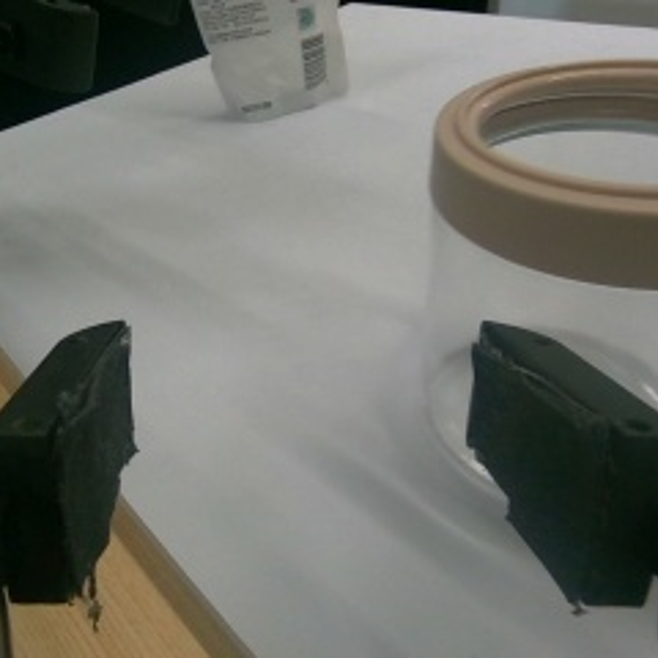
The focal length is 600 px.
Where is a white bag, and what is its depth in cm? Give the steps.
Pixel: (275, 42)
Opposite edges: (212, 60), (344, 60)
Size in pixels = 344 - 212 = 132 px
Real size ≈ 8.9 cm
Depth = focal length * real size / size in pixels = 600 * 8.9 / 132 = 40.5 cm
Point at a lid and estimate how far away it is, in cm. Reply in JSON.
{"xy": [601, 231], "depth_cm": 10.4}
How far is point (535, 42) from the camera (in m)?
0.447
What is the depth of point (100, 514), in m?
0.084
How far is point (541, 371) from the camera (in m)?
0.080
